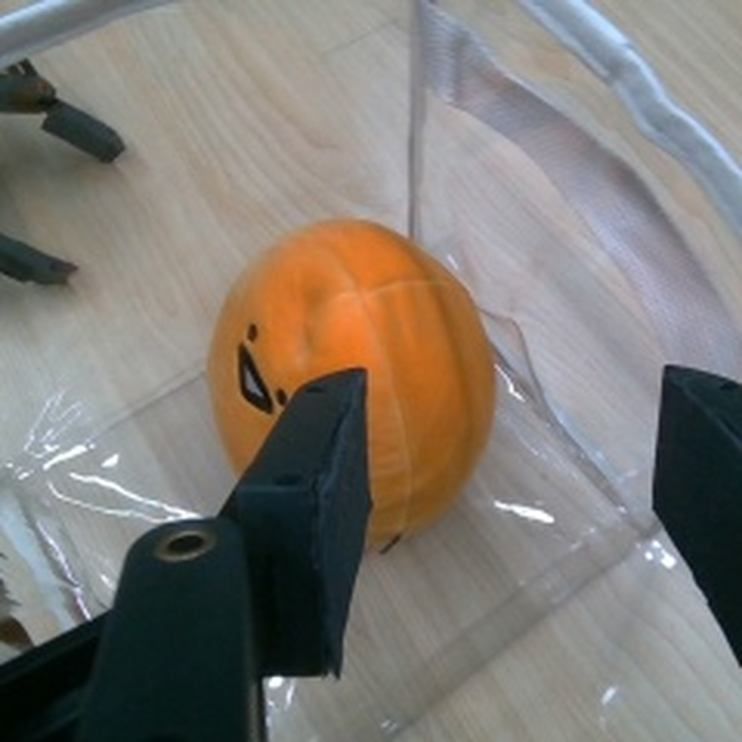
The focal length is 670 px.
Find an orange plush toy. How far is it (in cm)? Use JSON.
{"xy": [344, 301], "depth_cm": 21.9}
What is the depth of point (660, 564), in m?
0.325
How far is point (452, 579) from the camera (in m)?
0.316
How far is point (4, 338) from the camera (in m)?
0.346
